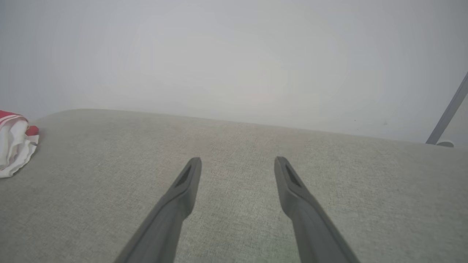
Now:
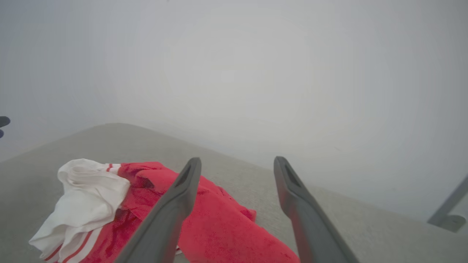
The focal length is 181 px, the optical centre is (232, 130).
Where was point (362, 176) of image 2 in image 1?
[350, 114]
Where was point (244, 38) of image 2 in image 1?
out of view
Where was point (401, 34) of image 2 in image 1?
out of view
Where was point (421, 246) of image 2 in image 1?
[431, 156]
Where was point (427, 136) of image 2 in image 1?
[409, 56]
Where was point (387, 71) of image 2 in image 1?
out of view
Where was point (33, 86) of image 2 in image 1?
out of view
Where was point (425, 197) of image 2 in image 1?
[413, 122]
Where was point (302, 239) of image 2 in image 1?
on the gripper
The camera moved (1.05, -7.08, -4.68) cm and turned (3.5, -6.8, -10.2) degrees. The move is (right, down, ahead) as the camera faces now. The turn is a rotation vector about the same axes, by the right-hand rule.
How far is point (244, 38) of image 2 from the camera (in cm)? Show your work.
In image 1: out of view, so can't triangulate
Depth ≈ 43.3 cm
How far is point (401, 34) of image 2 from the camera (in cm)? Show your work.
In image 1: out of view, so can't triangulate
Depth ≈ 30.7 cm
